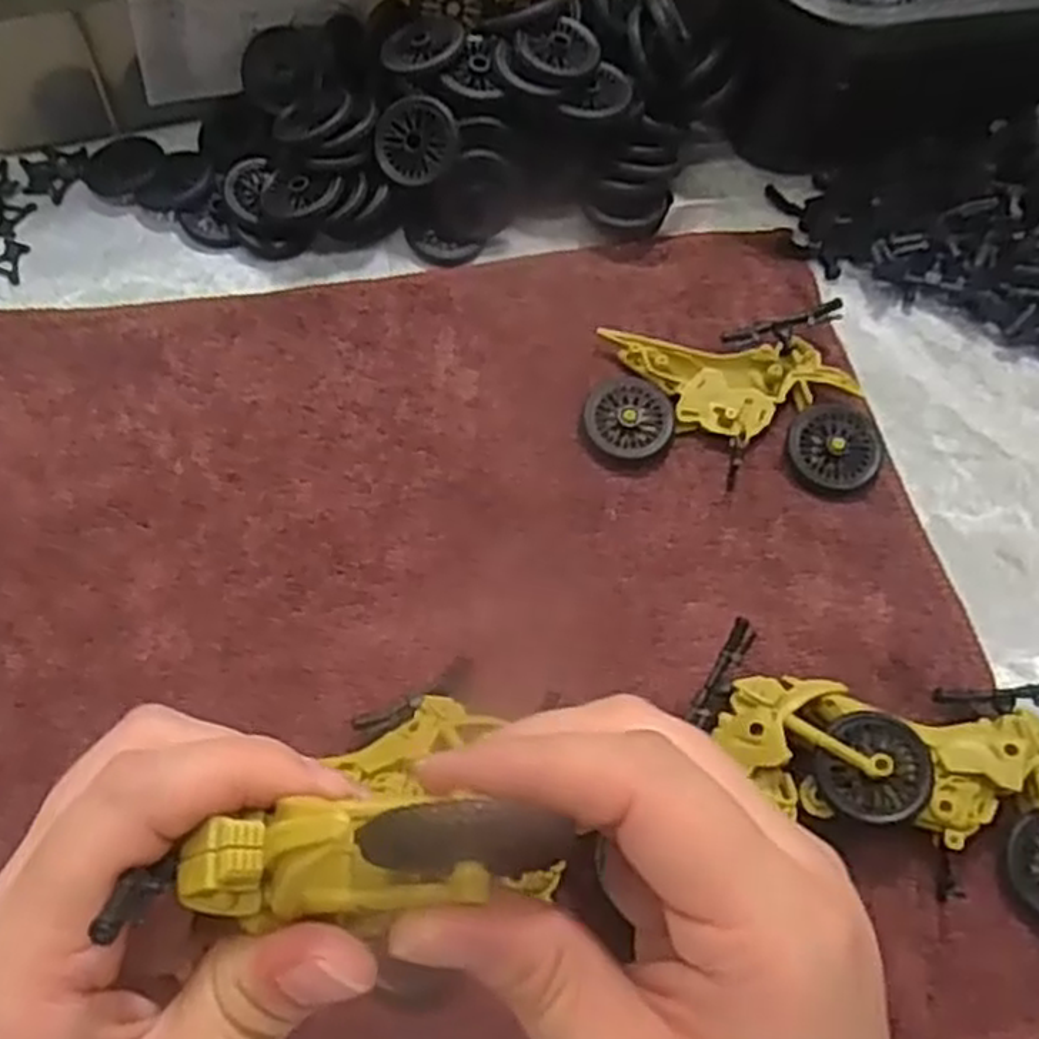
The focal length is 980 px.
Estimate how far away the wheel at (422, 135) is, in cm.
42.6
